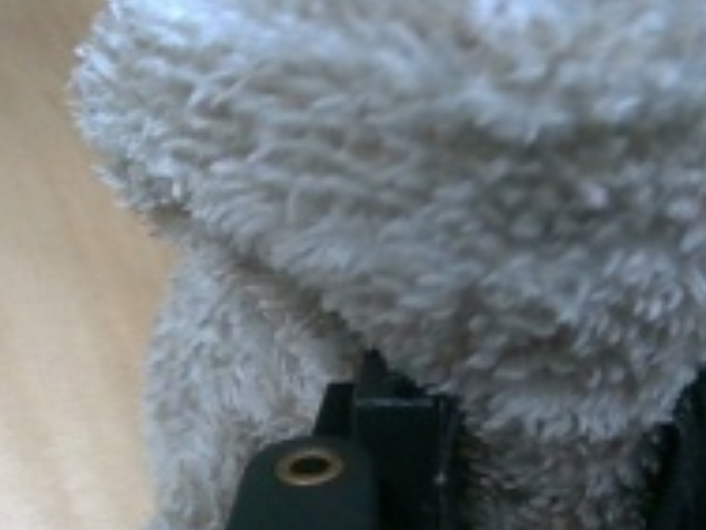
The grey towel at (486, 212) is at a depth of 3.2in.
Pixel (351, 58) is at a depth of 3.4in.
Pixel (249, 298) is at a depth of 4.3in.
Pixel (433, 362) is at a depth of 3.3in.
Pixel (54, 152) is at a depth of 7.2in.
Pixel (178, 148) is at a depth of 3.8in.
